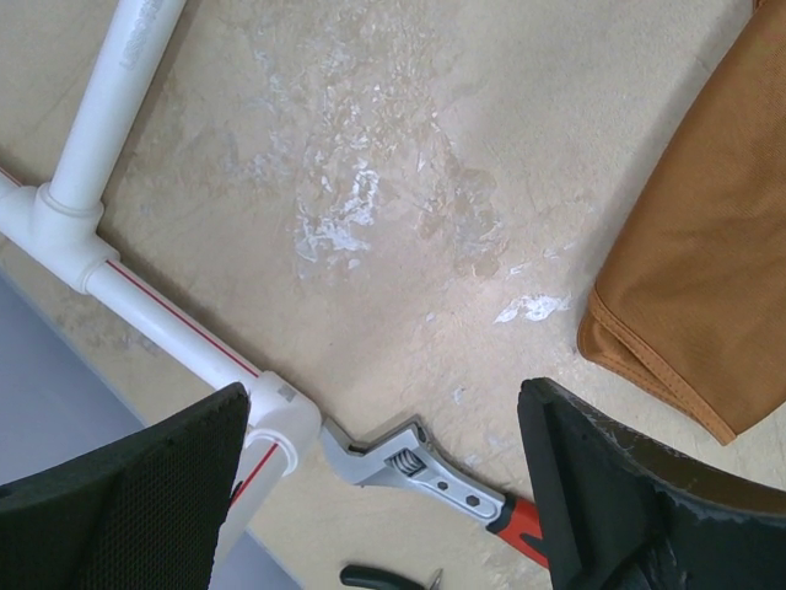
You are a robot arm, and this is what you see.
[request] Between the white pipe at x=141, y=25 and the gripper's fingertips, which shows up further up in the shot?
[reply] the white pipe at x=141, y=25
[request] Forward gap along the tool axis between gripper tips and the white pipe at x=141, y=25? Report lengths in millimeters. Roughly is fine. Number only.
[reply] 184
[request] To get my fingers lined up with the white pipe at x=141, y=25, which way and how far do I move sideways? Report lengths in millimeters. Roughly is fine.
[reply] 125 to the left
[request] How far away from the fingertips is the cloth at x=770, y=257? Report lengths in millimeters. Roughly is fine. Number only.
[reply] 185
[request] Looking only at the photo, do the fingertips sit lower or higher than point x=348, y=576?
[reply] higher
